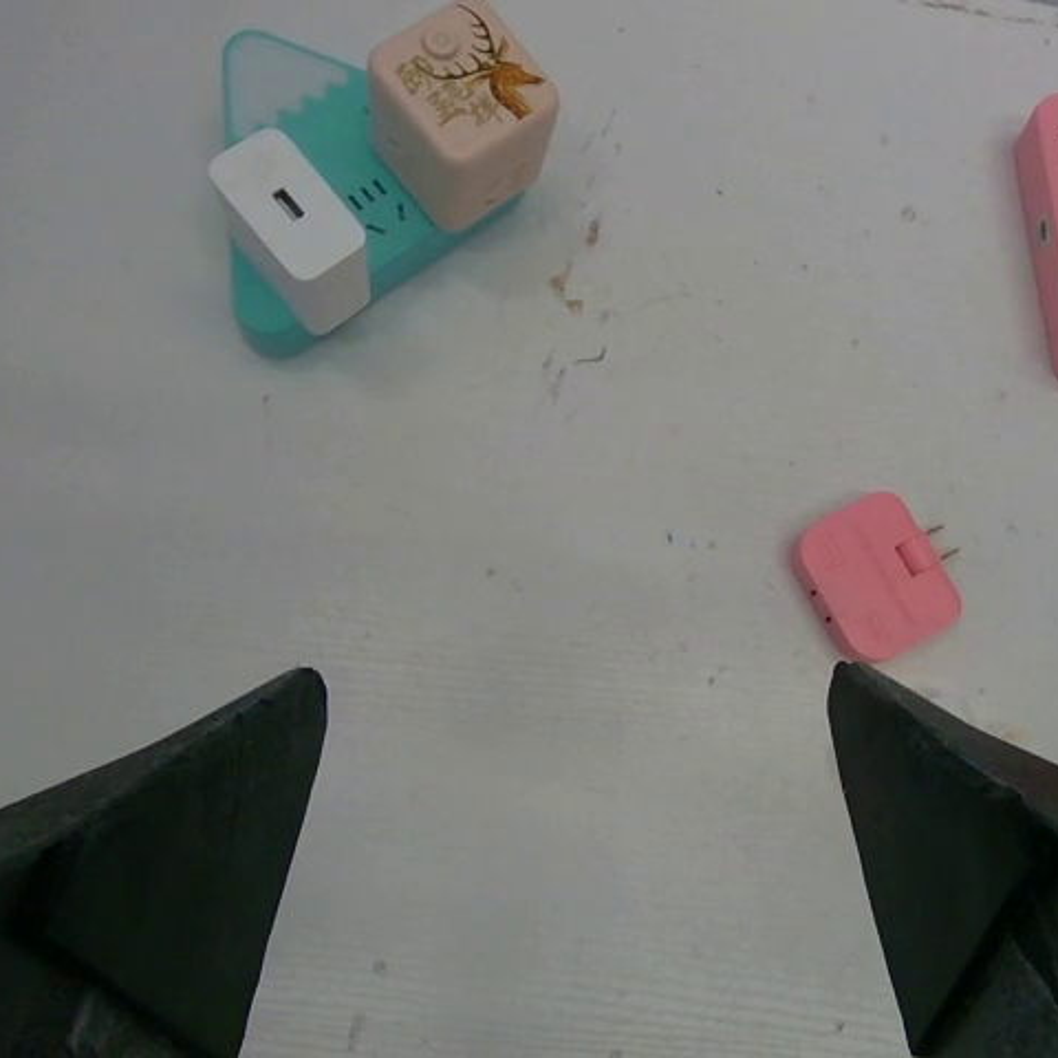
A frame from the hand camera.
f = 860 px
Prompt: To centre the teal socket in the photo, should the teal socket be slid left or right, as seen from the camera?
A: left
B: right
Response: B: right

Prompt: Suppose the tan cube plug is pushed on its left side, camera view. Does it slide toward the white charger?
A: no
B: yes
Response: A: no

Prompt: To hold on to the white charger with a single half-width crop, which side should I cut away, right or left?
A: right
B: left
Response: A: right

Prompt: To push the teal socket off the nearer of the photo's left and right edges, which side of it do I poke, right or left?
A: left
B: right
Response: B: right

